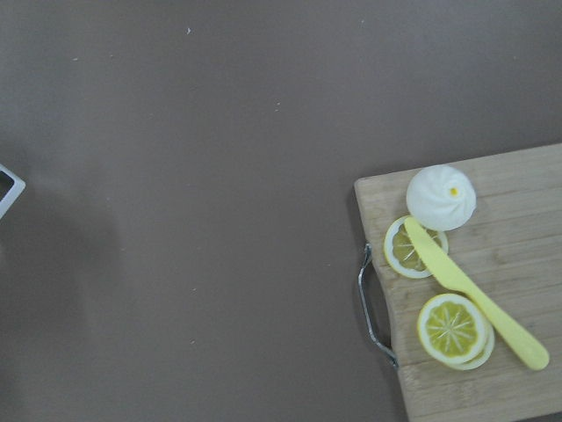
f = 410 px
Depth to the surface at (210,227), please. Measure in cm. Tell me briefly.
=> Seen from the camera, the surface at (210,227) lies at a depth of 38.7 cm.
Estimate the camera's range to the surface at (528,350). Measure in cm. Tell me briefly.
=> The surface at (528,350) has a depth from the camera of 35.0 cm.
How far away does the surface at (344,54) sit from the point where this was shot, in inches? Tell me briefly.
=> The distance between the lens and the surface at (344,54) is 16.3 in.
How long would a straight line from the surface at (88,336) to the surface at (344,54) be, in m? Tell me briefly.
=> The straight-line distance between the surface at (88,336) and the surface at (344,54) is 0.367 m.
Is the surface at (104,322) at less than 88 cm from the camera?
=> yes
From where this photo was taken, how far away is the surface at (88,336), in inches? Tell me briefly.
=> In this image, the depth of the surface at (88,336) is roughly 14.7 in.
